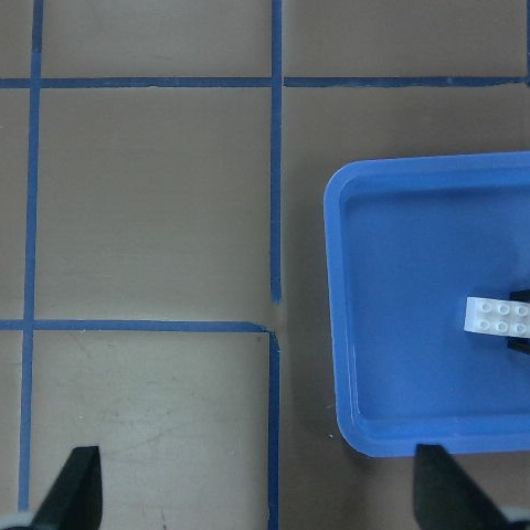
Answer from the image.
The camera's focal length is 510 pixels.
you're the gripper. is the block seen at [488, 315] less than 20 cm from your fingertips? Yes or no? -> No.
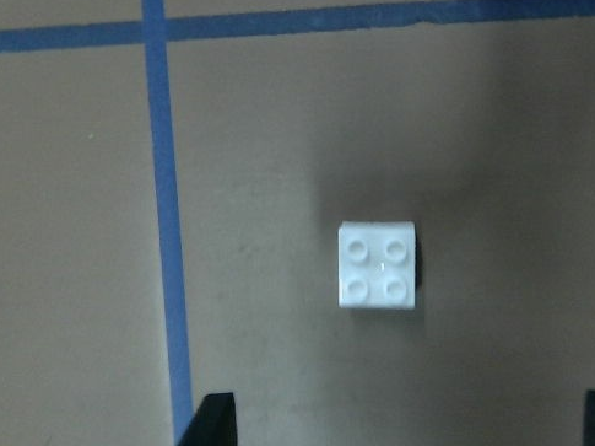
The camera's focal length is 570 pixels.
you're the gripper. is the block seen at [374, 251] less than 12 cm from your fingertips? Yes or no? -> Yes.
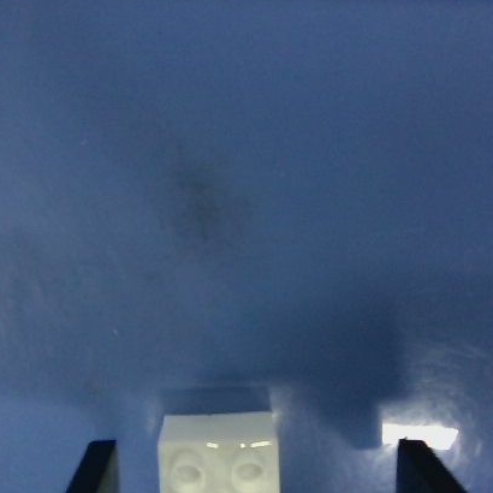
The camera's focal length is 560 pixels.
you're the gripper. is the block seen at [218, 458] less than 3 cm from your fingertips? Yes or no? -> Yes.
